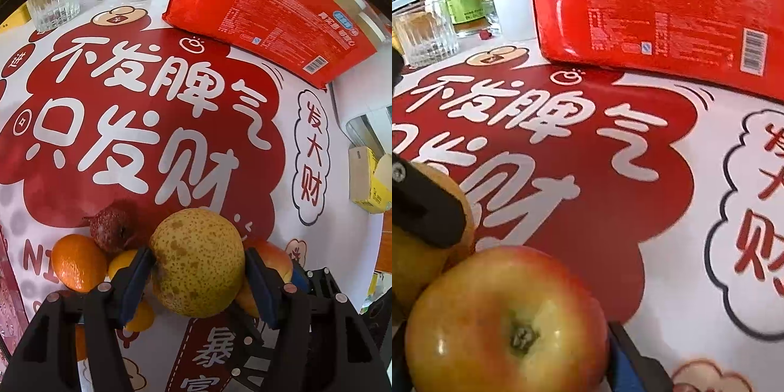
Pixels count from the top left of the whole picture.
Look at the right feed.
Is the apple at (508,343) less than 4 cm out from the lens? Reply YES or NO.
NO.

Find the difference in distance from the camera, the point at (610,266) versus the point at (673,352). Answer in a sentence.
The point at (610,266) is farther by 3.1 cm.

Which is nearer in depth, the point at (494,207) or the point at (501,354)? Tell me briefly.
Going with the point at (501,354).

Estimate the distance from the camera to the point at (413,284). Tell me briefly.
Roughly 9.6 cm from the viewpoint.

